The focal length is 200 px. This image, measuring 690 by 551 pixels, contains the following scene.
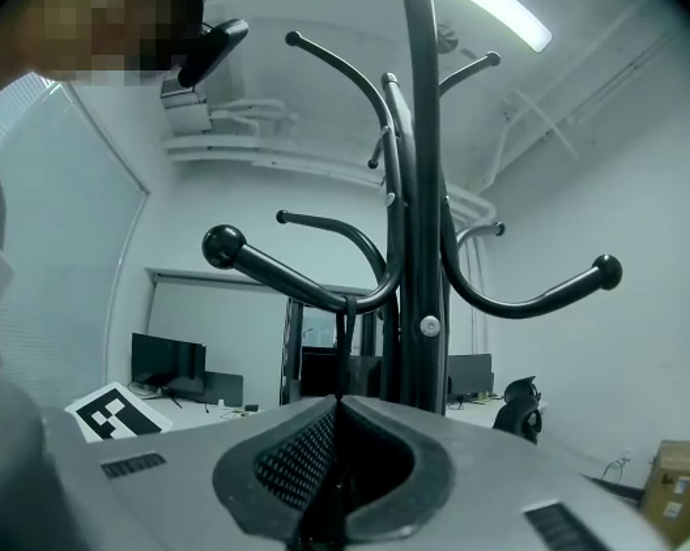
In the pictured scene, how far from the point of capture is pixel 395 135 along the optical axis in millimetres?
180

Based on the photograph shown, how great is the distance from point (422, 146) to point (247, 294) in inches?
69.89

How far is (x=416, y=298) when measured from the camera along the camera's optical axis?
0.119 metres

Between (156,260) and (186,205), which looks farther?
(186,205)

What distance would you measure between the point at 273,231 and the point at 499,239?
8.330 feet

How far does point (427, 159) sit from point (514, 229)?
2629 millimetres

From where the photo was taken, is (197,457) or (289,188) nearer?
(197,457)

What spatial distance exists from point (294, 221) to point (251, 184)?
1.943 metres

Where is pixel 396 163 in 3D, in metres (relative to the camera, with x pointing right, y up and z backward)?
(0.047, 0.101, -0.166)

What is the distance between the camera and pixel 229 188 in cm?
173.6

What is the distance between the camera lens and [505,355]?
5.710ft

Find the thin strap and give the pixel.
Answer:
(344, 341)

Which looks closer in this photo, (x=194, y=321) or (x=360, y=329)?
(x=194, y=321)

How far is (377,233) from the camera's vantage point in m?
1.968

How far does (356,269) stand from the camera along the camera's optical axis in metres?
1.786

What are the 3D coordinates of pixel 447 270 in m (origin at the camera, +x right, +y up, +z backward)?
(0.072, 0.004, -0.131)

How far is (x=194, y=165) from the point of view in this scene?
173.5cm

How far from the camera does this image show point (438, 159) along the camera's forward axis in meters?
0.104
